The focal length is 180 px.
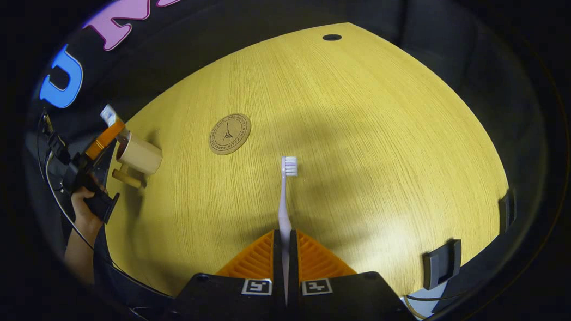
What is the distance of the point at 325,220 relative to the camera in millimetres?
211

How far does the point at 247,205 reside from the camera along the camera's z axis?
0.251m

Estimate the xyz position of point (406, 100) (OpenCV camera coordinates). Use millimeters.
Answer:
(220, -121, 243)

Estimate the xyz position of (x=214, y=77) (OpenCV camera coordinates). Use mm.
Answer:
(-214, -285, 446)

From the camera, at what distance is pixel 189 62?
0.438m

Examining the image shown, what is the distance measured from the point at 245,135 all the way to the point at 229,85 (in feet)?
0.683

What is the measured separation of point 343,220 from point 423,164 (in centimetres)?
14.8

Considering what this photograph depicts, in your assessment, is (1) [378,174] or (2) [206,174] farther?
(2) [206,174]

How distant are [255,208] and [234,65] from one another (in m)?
0.467

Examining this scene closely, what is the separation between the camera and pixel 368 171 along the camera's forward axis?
0.724 feet

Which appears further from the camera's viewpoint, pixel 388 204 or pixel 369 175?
pixel 369 175

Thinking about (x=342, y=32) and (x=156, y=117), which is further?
(x=156, y=117)

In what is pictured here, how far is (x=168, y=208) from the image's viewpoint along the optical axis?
0.293 meters

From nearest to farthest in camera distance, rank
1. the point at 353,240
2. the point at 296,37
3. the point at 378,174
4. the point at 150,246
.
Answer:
1. the point at 353,240
2. the point at 378,174
3. the point at 150,246
4. the point at 296,37

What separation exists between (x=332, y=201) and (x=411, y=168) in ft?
0.418

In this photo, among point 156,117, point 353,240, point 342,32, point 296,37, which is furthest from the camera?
point 156,117

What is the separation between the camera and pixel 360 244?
0.603ft

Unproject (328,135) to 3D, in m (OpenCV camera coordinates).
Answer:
(0.066, -0.042, 0.260)

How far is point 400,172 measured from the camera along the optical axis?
20.5 cm

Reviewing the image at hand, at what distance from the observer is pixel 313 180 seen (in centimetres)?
23.9

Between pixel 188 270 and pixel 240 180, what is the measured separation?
22.7 centimetres

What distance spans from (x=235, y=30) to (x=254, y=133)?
0.404m

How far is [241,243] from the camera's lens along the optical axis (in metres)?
0.226
